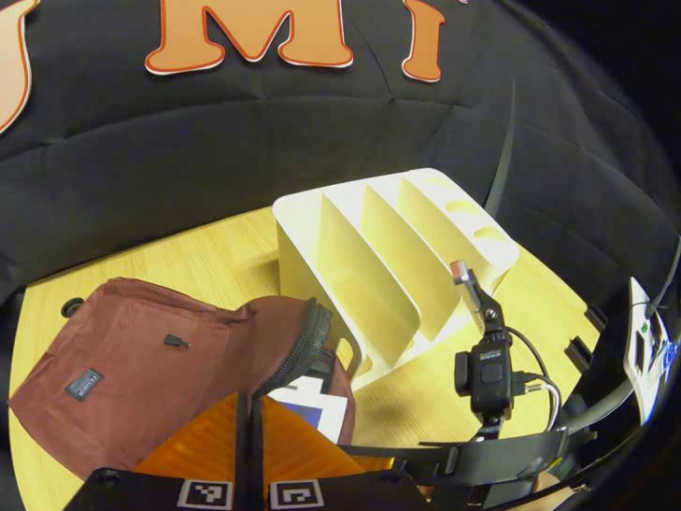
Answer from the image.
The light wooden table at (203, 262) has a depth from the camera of 53.8 cm.
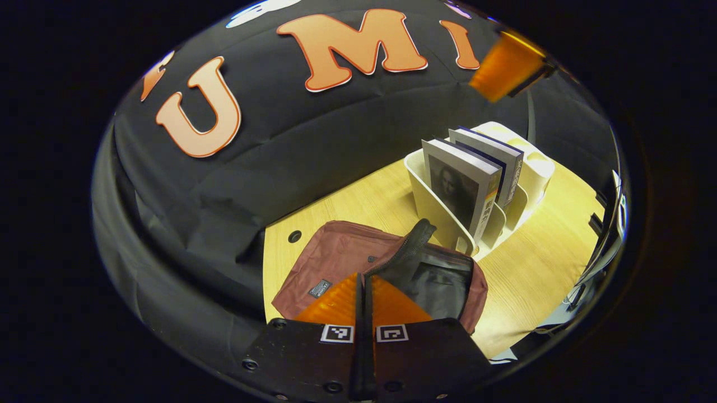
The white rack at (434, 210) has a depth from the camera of 33.7 cm.
